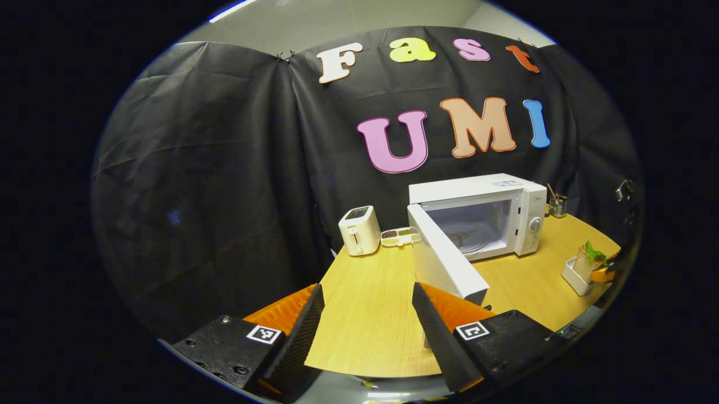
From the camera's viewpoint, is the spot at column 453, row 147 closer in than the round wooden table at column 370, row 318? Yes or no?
no
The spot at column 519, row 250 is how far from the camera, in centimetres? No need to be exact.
39 centimetres
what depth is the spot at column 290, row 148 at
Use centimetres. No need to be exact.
77 centimetres
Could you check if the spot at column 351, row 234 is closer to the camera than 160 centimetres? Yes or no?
yes
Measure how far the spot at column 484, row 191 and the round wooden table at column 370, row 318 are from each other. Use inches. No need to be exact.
18 inches
